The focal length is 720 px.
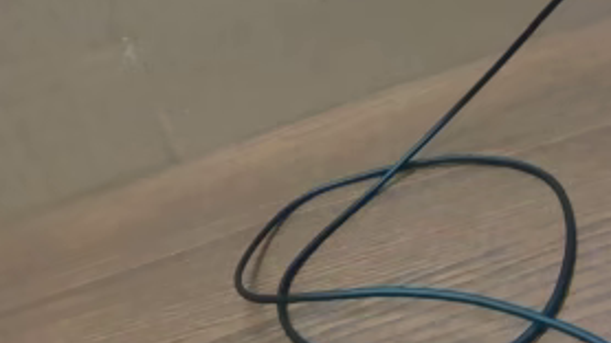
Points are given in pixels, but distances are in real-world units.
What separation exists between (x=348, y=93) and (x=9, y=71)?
0.303 metres

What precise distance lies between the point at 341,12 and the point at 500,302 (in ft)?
1.092

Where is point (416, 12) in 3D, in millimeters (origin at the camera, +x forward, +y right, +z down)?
(603, 92, -134)

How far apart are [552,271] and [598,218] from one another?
0.152 feet

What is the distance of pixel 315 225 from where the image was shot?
0.482m

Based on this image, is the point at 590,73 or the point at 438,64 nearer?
the point at 590,73

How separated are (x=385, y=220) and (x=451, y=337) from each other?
117 mm

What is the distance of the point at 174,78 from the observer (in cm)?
62.6

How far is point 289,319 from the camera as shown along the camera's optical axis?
1.337 ft

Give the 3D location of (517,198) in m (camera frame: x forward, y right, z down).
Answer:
(0.432, 0.124, 0.016)

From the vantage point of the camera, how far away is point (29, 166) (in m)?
0.663

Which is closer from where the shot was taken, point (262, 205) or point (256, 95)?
point (262, 205)

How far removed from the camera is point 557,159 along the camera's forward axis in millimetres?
451

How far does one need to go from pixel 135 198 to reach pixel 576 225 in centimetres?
37.6

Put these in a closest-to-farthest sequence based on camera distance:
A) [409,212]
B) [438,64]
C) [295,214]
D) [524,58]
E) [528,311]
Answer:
[528,311], [409,212], [295,214], [524,58], [438,64]

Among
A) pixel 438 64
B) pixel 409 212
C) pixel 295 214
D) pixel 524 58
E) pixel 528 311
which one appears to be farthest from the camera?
pixel 438 64

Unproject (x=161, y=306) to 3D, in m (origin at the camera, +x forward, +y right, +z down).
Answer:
(0.466, -0.095, 0.089)

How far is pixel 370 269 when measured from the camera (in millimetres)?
423

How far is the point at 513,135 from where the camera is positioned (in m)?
0.495

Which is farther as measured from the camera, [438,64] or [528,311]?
[438,64]

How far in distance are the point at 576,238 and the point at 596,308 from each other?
5.4 cm

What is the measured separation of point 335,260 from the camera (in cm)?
44.3

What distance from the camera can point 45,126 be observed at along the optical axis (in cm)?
64.6
